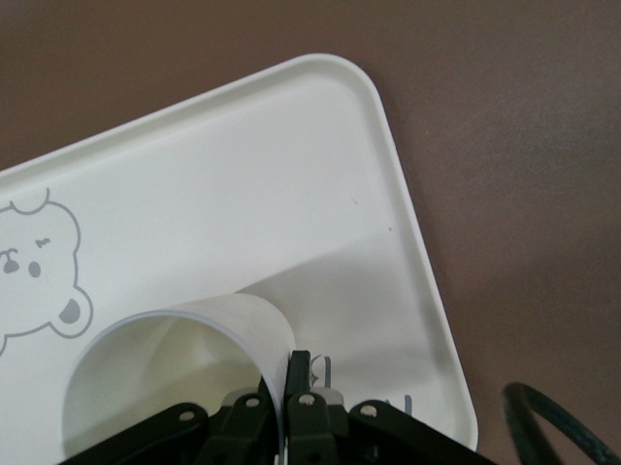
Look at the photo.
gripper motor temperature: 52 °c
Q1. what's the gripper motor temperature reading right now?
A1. the gripper motor is reading 52 °c.

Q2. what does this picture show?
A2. a black gripper at the rim of a white cup on a white tray with a bear drawing, all on a brown surface.

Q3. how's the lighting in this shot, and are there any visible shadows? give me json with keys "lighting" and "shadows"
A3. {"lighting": "somewhat dim", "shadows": true}

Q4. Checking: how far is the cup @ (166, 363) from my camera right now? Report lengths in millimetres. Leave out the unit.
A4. 183

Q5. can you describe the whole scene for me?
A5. a white tray with rounded corners sits on a plain brown surface, with a grey line drawing of a bear on its left side. a white cup lies on its side on the tray, with the black gripper's fingers at its rim. a dark cable curves in at the bottom right.

